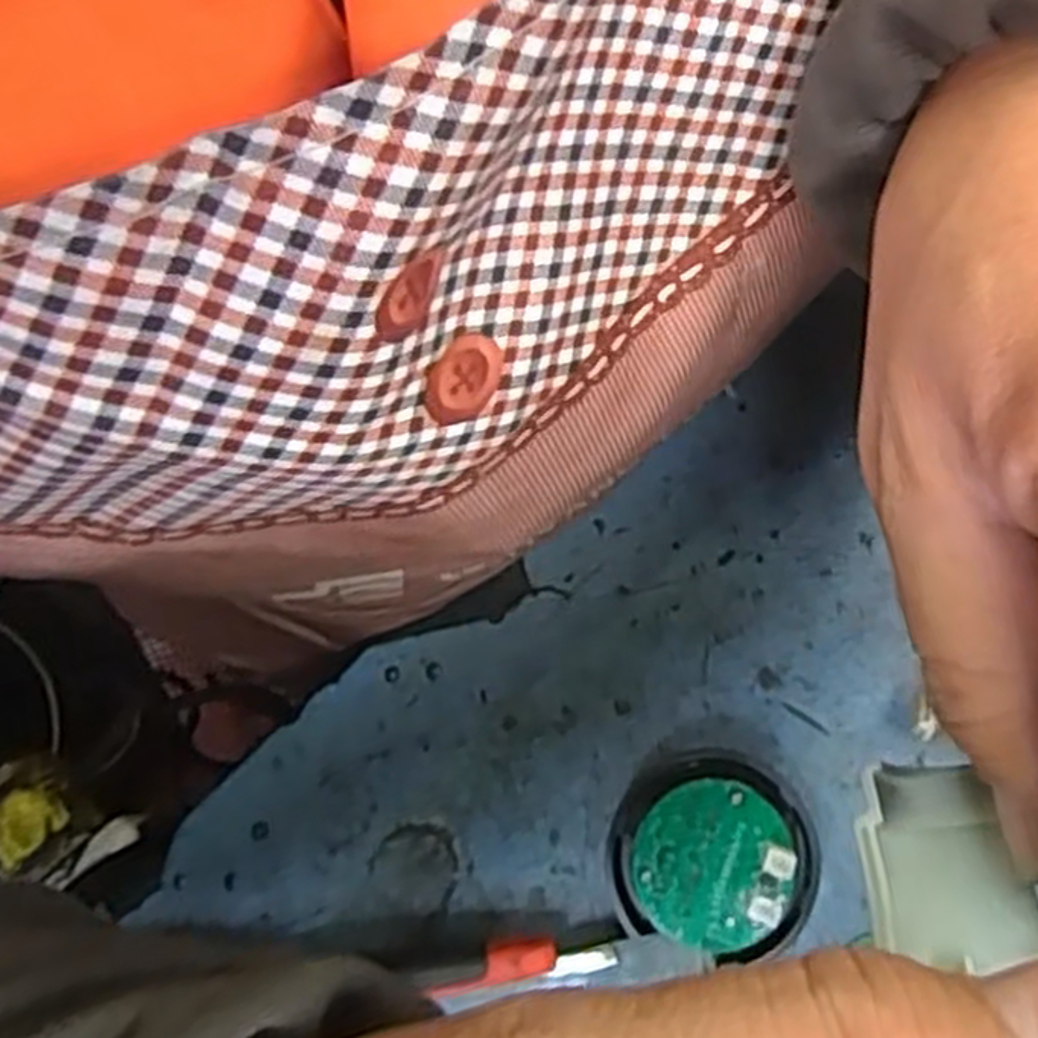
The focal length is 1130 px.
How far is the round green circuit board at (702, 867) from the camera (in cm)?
31.2
